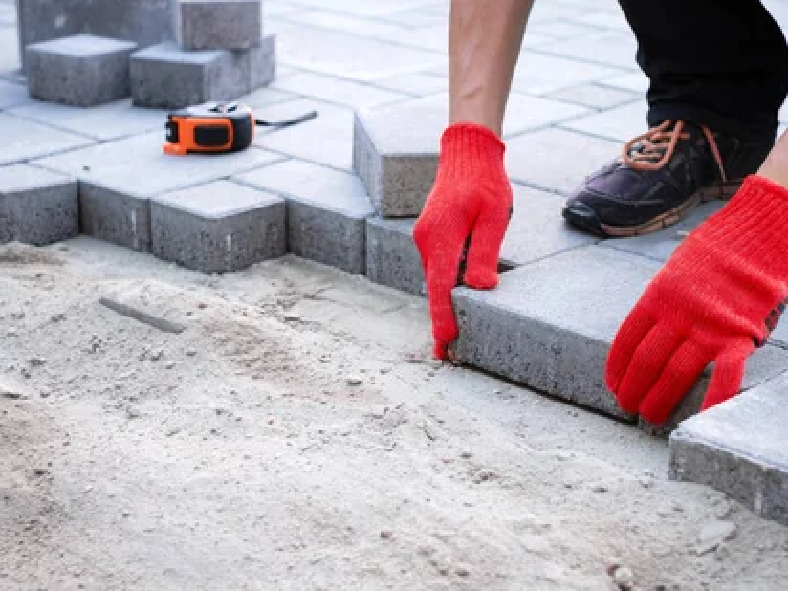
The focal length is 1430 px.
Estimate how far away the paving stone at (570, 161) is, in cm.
340.0
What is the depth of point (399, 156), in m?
2.936
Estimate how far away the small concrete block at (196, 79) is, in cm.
385.2
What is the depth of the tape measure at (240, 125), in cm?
338.3
